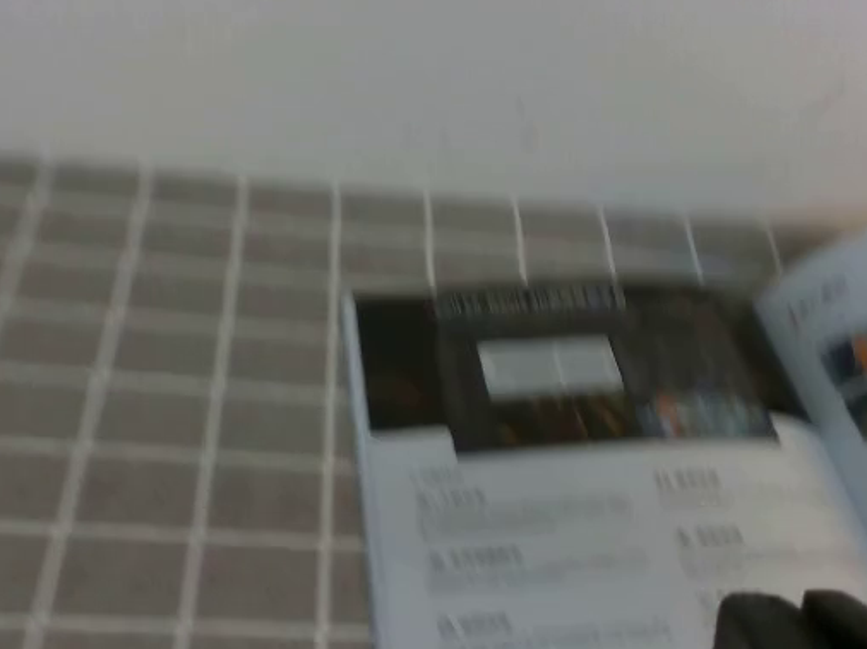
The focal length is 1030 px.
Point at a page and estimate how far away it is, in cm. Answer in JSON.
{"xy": [585, 473], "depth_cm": 44.7}
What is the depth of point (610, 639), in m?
0.393
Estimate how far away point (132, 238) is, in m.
0.536
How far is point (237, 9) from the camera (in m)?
0.485
